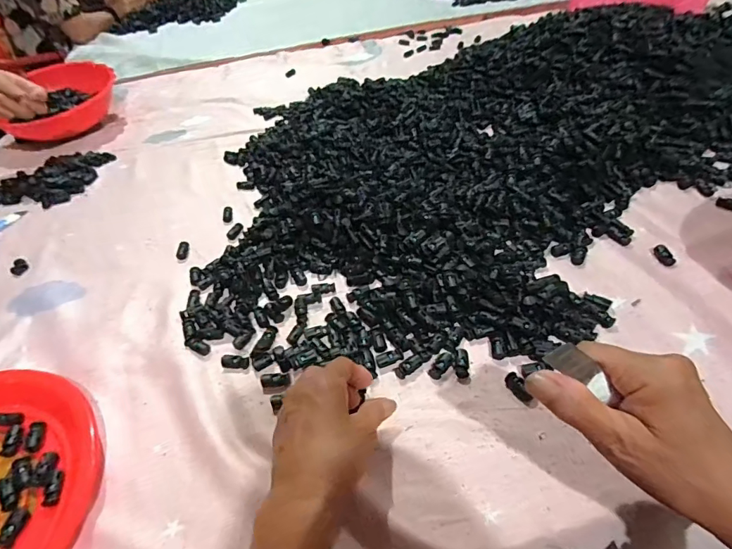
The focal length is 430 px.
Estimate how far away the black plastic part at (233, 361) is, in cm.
43.8
